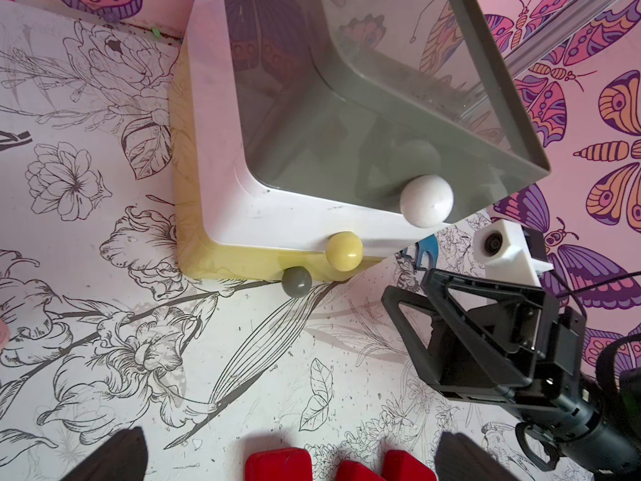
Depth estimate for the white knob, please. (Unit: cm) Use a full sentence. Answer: The white knob sits 18.9cm from the camera.
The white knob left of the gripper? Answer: no
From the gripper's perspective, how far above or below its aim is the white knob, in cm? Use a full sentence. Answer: Viewed through the wrist-mounted camera, the white knob is displaced vertically from the gripper's boresight by 4.0cm up.
